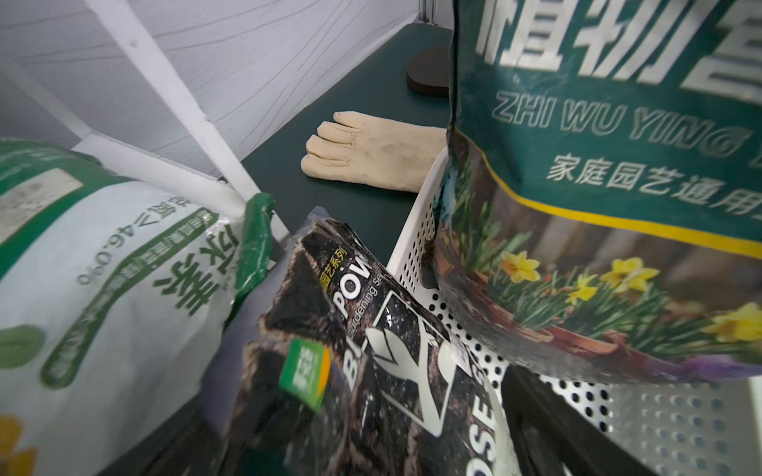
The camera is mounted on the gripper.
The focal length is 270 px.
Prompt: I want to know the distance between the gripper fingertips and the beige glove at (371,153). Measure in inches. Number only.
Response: 13.2

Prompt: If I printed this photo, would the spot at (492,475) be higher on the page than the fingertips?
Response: no

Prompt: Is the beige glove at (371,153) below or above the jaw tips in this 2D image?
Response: above

